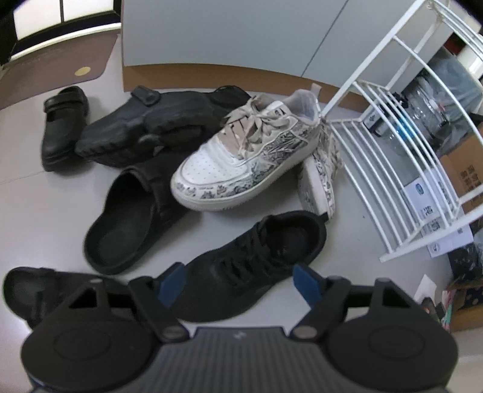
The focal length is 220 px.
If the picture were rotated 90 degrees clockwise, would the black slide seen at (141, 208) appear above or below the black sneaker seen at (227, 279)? Above.
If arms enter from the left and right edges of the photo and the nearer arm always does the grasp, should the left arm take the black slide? Yes.
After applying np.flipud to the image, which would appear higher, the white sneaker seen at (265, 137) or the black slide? The black slide.
